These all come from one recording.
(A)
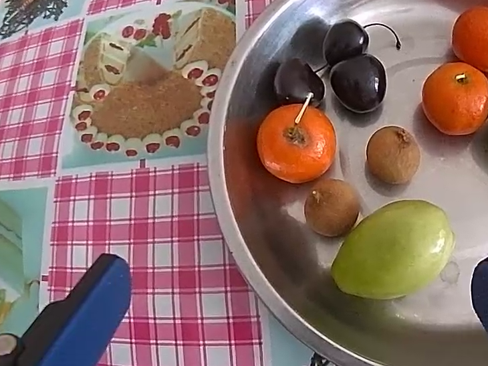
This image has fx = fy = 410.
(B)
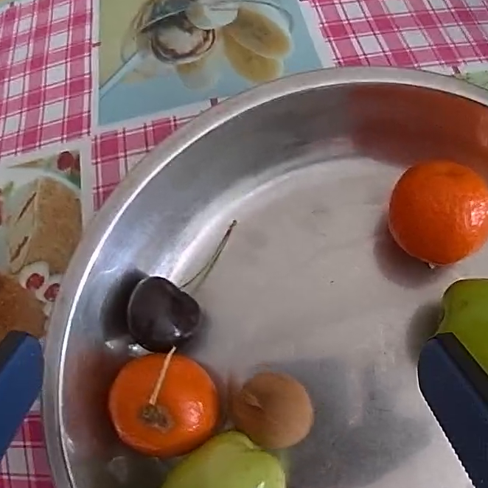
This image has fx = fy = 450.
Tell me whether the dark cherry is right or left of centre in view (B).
Left.
